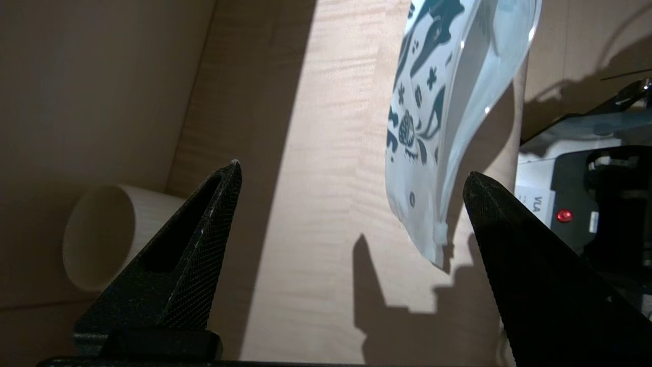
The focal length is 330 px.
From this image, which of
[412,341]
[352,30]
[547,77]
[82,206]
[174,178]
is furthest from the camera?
[547,77]

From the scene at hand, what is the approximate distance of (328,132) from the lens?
328mm

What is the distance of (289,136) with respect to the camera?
13.56 inches

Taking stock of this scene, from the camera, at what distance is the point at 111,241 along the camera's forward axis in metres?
0.316

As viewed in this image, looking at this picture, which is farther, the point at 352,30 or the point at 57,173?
the point at 352,30

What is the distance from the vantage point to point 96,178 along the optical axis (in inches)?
12.53

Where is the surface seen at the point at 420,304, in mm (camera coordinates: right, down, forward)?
(77, 94, 265)

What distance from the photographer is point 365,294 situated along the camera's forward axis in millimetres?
282

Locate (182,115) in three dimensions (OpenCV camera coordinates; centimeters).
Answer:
(-17.5, -8.8, 40.2)

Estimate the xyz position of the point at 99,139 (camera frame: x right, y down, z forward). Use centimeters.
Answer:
(-21.8, -4.6, 31.6)

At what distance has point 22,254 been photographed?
0.273 m

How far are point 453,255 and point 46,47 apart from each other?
372 millimetres

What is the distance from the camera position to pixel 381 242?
0.939ft

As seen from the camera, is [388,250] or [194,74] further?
[194,74]

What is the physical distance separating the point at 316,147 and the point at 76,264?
238 millimetres

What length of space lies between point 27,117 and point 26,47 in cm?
5.5

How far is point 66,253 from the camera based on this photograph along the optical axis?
284 millimetres

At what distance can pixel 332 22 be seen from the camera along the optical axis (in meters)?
0.354

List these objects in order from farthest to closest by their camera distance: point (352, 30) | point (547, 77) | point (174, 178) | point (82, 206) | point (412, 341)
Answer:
point (547, 77) > point (174, 178) > point (352, 30) > point (82, 206) > point (412, 341)

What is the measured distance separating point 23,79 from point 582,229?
872 mm

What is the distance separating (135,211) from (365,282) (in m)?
0.200

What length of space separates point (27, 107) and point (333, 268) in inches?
11.18

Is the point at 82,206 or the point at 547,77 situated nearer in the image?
the point at 82,206
